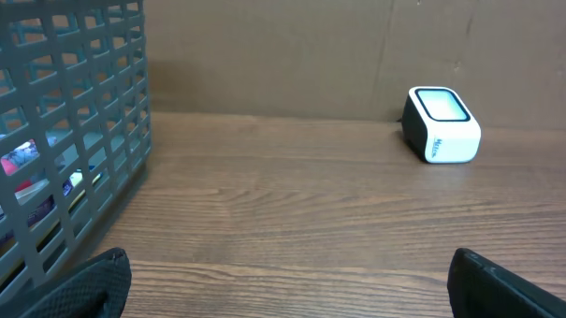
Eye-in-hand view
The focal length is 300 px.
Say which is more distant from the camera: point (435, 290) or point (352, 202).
point (352, 202)
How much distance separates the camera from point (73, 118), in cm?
22.9
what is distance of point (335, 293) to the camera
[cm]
27.7
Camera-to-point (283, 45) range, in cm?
55.5
